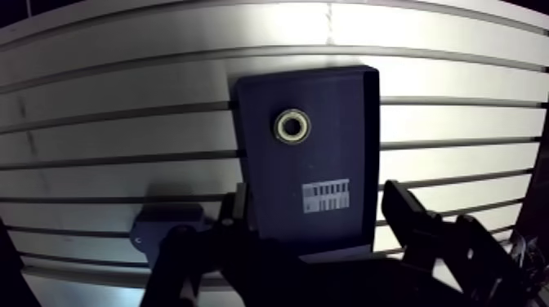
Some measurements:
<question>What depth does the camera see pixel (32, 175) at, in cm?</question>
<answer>around 31.9 centimeters</answer>
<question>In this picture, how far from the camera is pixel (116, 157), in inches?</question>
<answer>around 12.5 inches</answer>
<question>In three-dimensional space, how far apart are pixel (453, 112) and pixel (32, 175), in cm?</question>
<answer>around 50.9 centimeters</answer>
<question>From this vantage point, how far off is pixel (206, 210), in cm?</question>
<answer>around 33.9 centimeters</answer>
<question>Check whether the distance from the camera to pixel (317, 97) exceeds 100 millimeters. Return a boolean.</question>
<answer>true</answer>
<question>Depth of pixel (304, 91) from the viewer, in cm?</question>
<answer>around 28.5 centimeters</answer>
